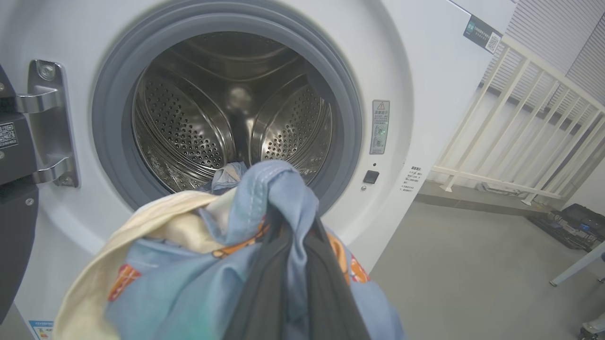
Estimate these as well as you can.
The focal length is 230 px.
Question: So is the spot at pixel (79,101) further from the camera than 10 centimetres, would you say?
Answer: Yes

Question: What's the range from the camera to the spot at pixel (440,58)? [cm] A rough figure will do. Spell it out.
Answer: Twenty-seven centimetres

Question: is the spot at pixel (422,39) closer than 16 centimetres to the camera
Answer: No

